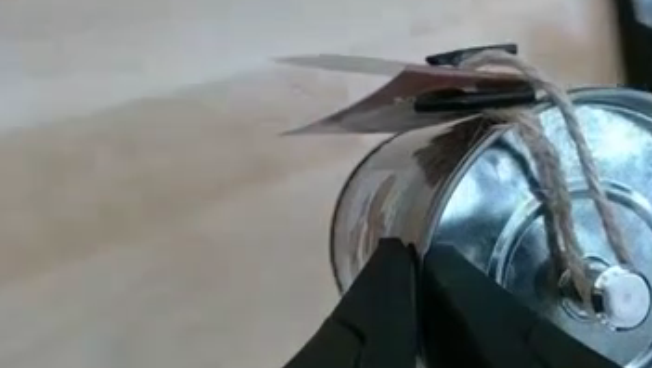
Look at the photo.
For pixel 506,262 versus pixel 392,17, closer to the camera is pixel 506,262.
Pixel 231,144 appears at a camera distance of 25.3 centimetres.
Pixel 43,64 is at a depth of 20.8 centimetres.
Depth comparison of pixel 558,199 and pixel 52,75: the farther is pixel 52,75.
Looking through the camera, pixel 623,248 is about 11.1 centimetres away.
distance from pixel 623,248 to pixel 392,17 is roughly 22.3 centimetres
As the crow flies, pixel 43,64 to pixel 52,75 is 0.5 centimetres.
